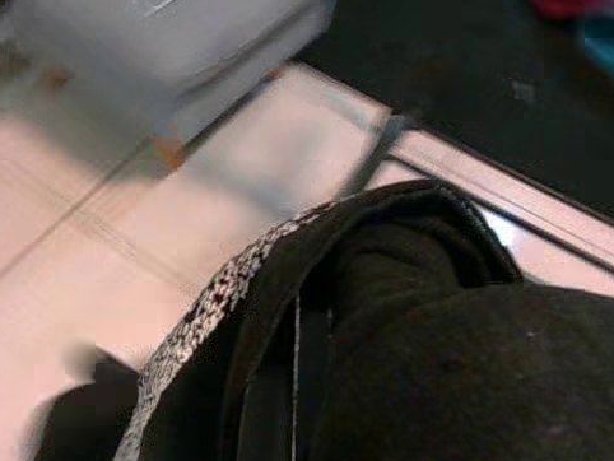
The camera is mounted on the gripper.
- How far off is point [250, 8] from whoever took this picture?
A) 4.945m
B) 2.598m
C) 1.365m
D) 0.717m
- D
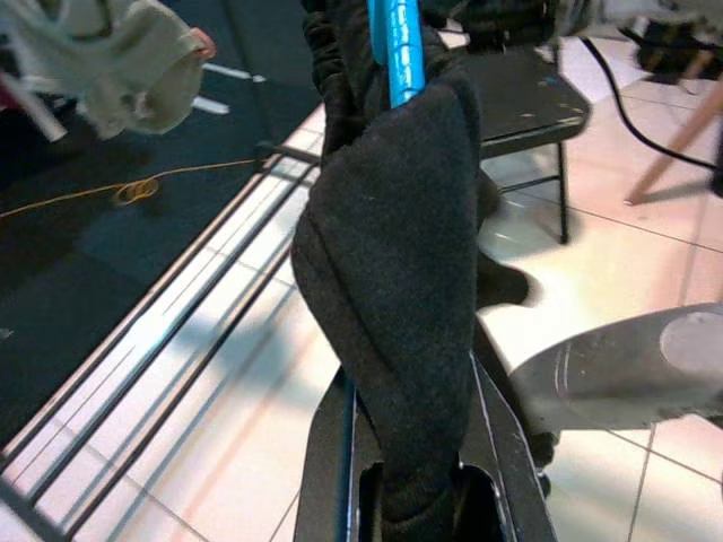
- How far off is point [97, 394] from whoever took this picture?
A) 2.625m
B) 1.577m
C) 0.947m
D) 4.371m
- C
